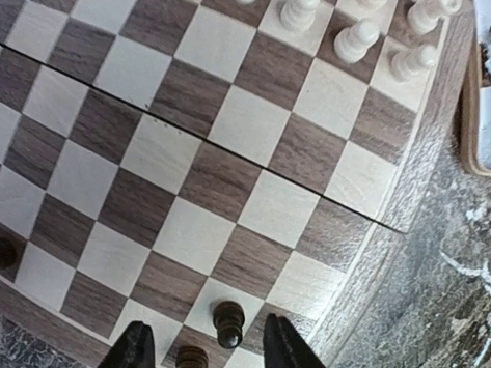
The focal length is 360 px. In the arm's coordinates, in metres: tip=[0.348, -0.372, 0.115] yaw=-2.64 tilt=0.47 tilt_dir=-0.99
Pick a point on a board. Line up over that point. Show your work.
Board: at (175, 156)
Going straight down, the gripper lands at: (214, 266)
Error right in the image ≈ -0.017 m
Error up in the image ≈ 0.054 m
Image right, in the arm's axes = (cos(yaw), sin(yaw)) = (cos(-2.64), sin(-2.64)) = (-0.877, -0.481)
Image up, in the arm's axes = (-sin(yaw), cos(yaw)) = (0.481, -0.877)
Move = error right · image right + error up · image up = -0.017 · (-0.877, -0.481) + 0.054 · (0.481, -0.877) = (0.041, -0.039) m
New position = tip + move = (0.348, -0.372) + (0.041, -0.039) = (0.389, -0.411) m
Length of the move = √(0.041² + (-0.039)²) = 0.057 m
Lined up already (within 0.02 m)? 0.057 ≥ 0.02, so no
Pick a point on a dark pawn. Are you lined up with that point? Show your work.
Dark pawn: at (0, 254)
Going straight down, the gripper lands at: (214, 266)
Error right in the image ≈ -0.111 m
Error up in the image ≈ 0.004 m
Image right, in the arm's axes = (cos(yaw), sin(yaw)) = (cos(-2.64), sin(-2.64)) = (-0.877, -0.481)
Image up, in the arm's axes = (-sin(yaw), cos(yaw)) = (0.481, -0.877)
Move = error right · image right + error up · image up = -0.111 · (-0.877, -0.481) + 0.004 · (0.481, -0.877) = (0.099, 0.050) m
New position = tip + move = (0.348, -0.372) + (0.099, 0.050) = (0.447, -0.322) m
Length of the move = √(0.099² + 0.050²) = 0.111 m
Lined up (within 0.02 m)? 0.111 ≥ 0.02, so no
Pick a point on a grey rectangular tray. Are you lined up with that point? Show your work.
Grey rectangular tray: at (485, 124)
Going straight down, the gripper lands at: (214, 266)
Error right in the image ≈ 0.176 m
Error up in the image ≈ 0.069 m
Image right, in the arm's axes = (cos(yaw), sin(yaw)) = (cos(-2.64), sin(-2.64)) = (-0.877, -0.481)
Image up, in the arm's axes = (-sin(yaw), cos(yaw)) = (0.481, -0.877)
Move = error right · image right + error up · image up = 0.176 · (-0.877, -0.481) + 0.069 · (0.481, -0.877) = (-0.121, -0.145) m
New position = tip + move = (0.348, -0.372) + (-0.121, -0.145) = (0.227, -0.517) m
Length of the move = √((-0.121)² + (-0.145)²) = 0.189 m
Lined up (within 0.02 m)? 0.189 ≥ 0.02, so no
